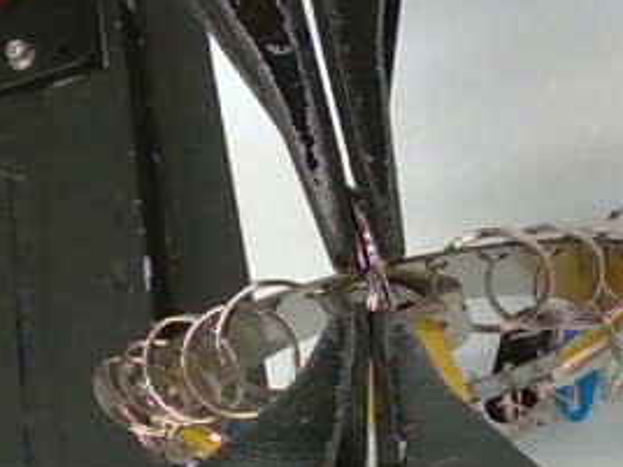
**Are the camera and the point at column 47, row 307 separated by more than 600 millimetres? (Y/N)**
N

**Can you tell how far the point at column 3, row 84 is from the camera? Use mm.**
Roughly 447 millimetres.

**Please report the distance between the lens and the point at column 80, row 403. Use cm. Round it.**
Around 38 centimetres.

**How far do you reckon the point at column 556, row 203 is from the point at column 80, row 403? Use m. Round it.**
Straight line: 0.21 metres.

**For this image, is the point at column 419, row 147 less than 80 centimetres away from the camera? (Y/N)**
Y

